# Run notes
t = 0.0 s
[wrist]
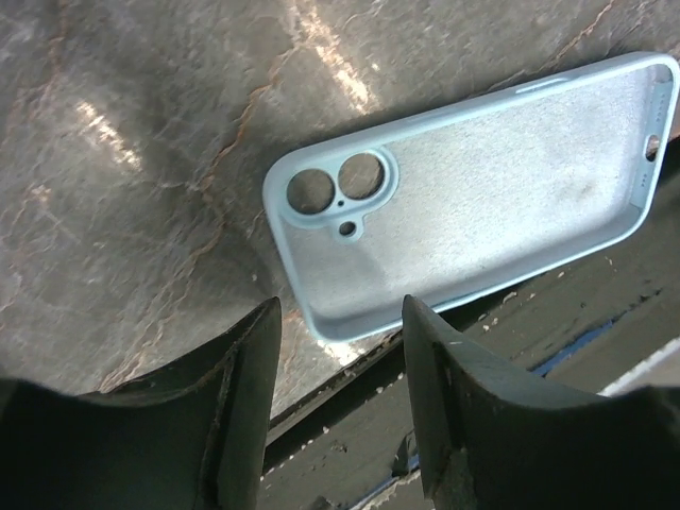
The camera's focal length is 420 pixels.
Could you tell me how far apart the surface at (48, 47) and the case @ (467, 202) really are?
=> ~0.14 meters
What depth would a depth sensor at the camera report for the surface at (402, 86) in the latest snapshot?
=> ~0.13 meters
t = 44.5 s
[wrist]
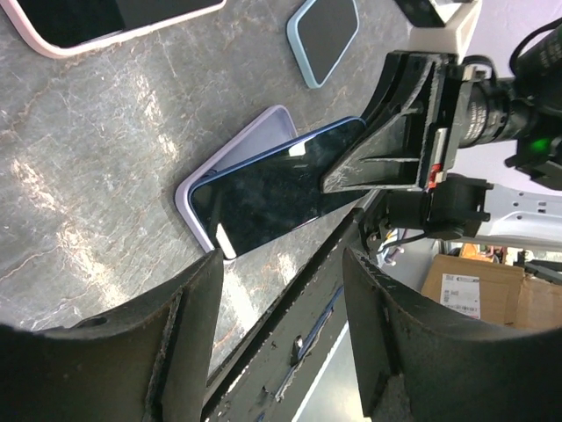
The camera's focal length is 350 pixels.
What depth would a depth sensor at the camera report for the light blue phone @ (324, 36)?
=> ~0.38 meters
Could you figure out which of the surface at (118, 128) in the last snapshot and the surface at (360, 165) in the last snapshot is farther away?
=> The surface at (360, 165) in the last snapshot
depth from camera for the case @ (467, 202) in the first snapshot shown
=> ~0.16 meters
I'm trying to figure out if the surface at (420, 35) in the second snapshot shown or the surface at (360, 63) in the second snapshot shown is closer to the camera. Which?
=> The surface at (420, 35) in the second snapshot shown
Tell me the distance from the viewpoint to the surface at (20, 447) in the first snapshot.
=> ~0.04 meters
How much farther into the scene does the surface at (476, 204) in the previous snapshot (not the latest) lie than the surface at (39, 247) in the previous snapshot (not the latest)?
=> ~0.04 meters
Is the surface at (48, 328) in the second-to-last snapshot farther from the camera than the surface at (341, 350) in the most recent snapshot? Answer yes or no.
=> No
